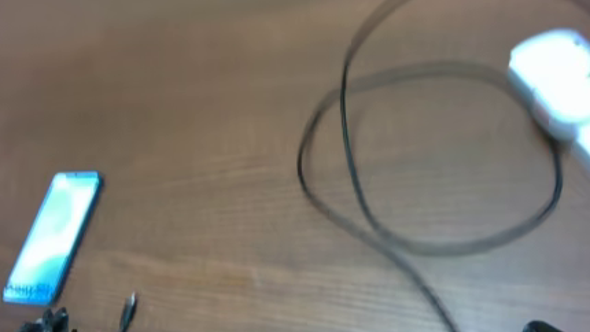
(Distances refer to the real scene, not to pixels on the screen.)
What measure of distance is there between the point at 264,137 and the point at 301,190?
0.284ft

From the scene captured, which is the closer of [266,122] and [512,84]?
[512,84]

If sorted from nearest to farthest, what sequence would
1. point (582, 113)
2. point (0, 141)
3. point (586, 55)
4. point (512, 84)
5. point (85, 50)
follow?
point (582, 113), point (586, 55), point (512, 84), point (0, 141), point (85, 50)

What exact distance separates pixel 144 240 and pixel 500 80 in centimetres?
40.7

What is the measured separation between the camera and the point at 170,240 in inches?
18.47

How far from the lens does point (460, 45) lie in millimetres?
488

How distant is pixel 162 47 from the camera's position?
2.155 feet

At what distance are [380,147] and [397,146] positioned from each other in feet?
0.054

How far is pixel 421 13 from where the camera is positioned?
20.97 inches

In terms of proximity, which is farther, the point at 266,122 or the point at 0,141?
the point at 0,141

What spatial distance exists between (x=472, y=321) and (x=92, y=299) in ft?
1.212

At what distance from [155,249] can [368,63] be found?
0.313m

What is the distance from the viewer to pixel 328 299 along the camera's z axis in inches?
15.13

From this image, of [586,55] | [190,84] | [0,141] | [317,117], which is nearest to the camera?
[586,55]

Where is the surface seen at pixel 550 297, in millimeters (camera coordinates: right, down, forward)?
(196, 100, 332)

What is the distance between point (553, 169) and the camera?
382 millimetres

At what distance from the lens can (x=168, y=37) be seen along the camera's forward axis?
666 millimetres

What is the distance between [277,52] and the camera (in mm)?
574

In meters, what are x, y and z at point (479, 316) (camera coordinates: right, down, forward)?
(0.144, 0.117, 0.341)

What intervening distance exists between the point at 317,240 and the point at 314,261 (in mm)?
20

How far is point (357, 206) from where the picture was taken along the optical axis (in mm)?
423

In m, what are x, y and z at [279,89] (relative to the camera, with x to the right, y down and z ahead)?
(-0.018, -0.091, 0.537)

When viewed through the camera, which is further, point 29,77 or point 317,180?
point 29,77
